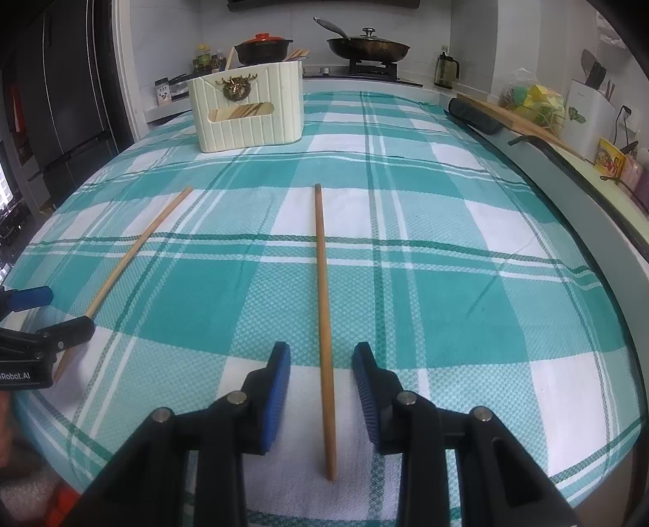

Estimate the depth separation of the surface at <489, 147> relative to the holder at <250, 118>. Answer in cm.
That's about 8.9 cm.
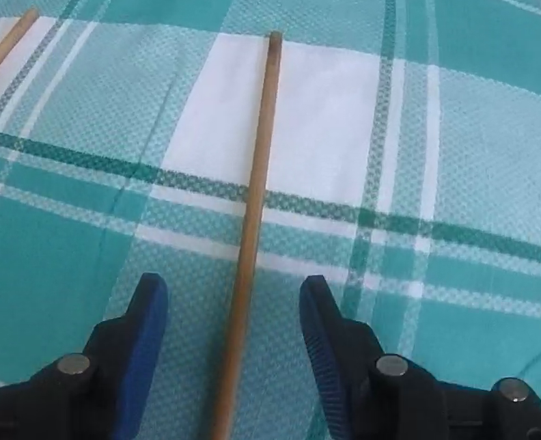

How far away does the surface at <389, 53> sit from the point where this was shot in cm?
About 17.5 cm.
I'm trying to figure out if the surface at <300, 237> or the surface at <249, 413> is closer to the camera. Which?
the surface at <249, 413>
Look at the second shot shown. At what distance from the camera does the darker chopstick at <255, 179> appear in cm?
The camera is 15.3 cm from the darker chopstick at <255, 179>.
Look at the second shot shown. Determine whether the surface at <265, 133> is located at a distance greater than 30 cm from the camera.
no
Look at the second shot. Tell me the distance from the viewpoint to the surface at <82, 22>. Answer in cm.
Roughly 18.7 cm.
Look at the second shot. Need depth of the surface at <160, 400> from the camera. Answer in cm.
12.5 cm or so.
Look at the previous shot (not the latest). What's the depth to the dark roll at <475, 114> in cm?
I'd estimate 40.9 cm.
